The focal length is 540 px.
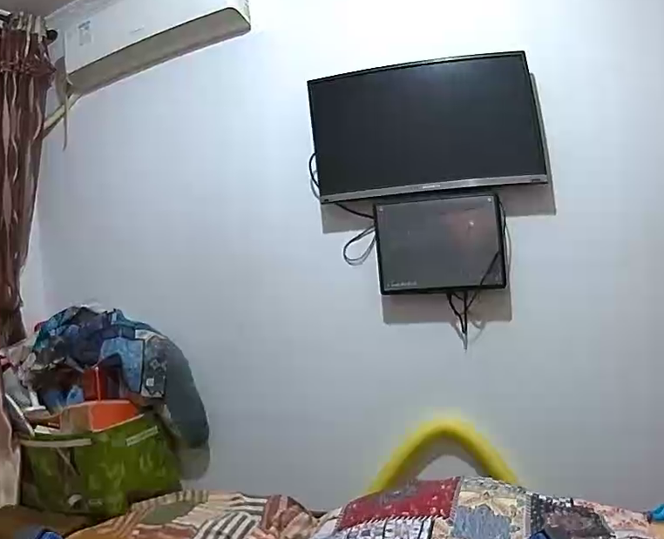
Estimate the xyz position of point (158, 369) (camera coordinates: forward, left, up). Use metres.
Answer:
(1.778, 0.603, -0.336)

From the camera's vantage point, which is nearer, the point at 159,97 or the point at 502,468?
the point at 502,468

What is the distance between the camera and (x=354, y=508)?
1007 mm

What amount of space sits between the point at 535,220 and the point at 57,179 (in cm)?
194.0

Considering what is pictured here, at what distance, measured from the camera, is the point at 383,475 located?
1724mm

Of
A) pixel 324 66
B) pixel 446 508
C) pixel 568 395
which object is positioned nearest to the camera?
pixel 446 508

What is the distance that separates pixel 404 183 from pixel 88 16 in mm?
1651

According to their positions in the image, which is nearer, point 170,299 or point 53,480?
point 53,480

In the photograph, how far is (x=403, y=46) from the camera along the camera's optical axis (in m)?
1.728

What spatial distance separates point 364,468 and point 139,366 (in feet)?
2.804

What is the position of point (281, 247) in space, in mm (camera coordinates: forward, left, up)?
(1851, 173, 76)

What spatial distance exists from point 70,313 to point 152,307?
33.1 centimetres

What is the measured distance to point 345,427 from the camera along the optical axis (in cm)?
177.3

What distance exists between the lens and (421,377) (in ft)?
5.586

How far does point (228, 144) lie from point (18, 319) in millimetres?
1143

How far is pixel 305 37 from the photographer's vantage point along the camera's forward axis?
6.012 ft

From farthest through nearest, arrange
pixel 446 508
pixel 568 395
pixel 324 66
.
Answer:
pixel 324 66 > pixel 568 395 > pixel 446 508

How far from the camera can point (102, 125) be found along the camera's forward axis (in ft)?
6.886

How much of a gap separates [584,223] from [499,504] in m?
1.005

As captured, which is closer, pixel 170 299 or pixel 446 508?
pixel 446 508

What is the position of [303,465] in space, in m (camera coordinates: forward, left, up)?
(1.812, 0.097, -0.689)

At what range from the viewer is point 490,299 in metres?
1.642

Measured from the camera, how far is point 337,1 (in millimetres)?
1796
